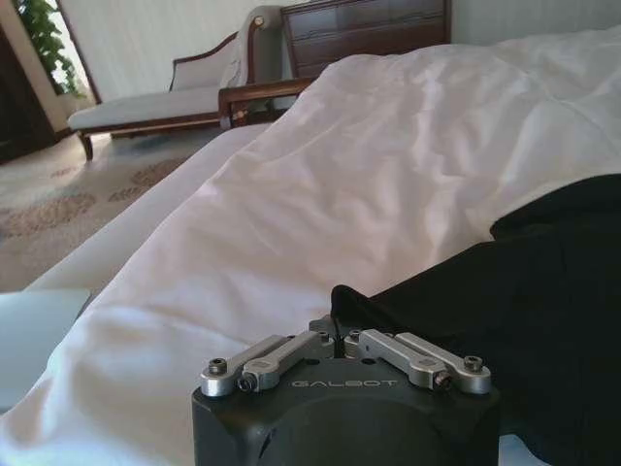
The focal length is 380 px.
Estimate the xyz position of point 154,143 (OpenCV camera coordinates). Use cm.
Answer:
(-134.9, -81.8, 329.6)

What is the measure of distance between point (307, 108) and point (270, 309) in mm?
539

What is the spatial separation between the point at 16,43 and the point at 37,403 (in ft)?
15.52

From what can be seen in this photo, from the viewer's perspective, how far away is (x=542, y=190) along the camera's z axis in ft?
1.14

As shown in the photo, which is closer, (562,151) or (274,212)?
(274,212)

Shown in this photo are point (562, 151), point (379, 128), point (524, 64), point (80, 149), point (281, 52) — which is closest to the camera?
point (562, 151)

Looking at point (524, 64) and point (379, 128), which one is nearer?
point (379, 128)

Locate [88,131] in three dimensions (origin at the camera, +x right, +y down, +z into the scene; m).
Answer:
(-1.773, -0.849, 3.039)

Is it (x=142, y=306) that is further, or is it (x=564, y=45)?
(x=564, y=45)

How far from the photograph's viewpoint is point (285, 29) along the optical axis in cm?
263.9

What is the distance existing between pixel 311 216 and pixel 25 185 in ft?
10.41

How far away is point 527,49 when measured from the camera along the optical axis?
0.99 metres

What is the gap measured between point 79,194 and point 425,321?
2697 mm

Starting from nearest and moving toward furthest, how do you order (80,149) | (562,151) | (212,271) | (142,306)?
1. (142,306)
2. (212,271)
3. (562,151)
4. (80,149)

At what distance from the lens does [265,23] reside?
242.7 centimetres

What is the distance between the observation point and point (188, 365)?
0.21 m

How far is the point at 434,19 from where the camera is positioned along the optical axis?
2.45m

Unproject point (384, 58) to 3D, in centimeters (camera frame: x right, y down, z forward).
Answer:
(24.5, -59.7, 127.0)

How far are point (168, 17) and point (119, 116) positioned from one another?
0.95m

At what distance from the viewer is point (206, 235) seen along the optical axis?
30.8cm

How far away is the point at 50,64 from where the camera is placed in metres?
4.00

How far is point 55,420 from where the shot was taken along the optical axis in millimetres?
176

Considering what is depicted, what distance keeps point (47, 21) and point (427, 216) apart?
4905mm
